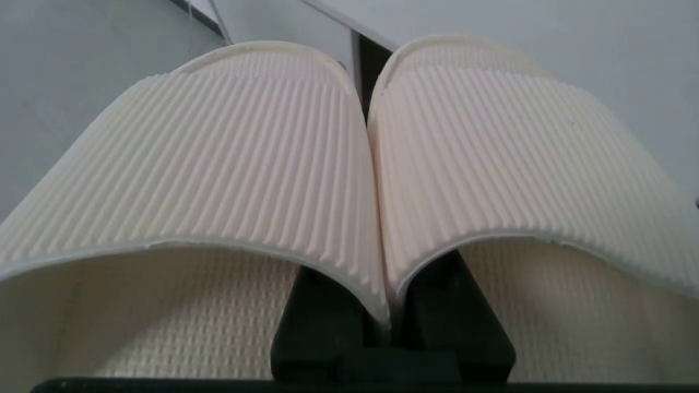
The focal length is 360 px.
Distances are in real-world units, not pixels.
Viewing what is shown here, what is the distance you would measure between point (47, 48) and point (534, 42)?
201.9cm

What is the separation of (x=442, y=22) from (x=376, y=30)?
2.38 inches

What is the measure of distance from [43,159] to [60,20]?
0.70m

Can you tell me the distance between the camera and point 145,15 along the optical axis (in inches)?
62.20

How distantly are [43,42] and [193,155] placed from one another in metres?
2.10

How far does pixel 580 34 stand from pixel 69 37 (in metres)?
2.02

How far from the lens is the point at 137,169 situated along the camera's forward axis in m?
0.08

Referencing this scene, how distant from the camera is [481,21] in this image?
32.0 cm

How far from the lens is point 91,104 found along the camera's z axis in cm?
146.5

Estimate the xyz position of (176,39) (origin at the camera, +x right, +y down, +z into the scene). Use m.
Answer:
(-0.723, -0.658, 1.513)

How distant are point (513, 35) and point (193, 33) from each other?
5.041 feet

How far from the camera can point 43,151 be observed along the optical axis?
4.680ft

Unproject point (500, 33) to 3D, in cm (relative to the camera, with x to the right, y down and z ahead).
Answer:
(13.5, -14.2, 31.3)

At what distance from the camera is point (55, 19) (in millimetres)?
1632

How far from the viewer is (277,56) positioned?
151 millimetres

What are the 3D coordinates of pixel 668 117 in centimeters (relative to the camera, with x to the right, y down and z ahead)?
(24.5, -5.9, 27.2)

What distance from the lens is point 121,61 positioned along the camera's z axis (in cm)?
151.6

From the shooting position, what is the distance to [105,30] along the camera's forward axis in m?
1.58
